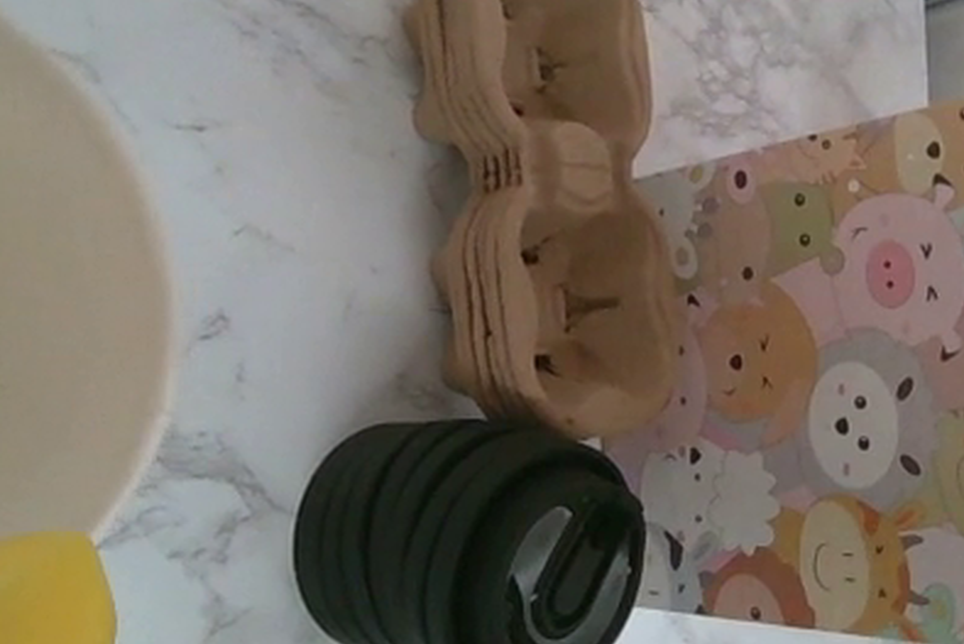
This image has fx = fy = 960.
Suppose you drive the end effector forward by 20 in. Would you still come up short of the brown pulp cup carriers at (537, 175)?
No

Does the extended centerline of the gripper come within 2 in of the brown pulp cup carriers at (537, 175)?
No

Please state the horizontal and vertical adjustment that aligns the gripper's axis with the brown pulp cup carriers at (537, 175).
0.9 in left, then 2.9 in down

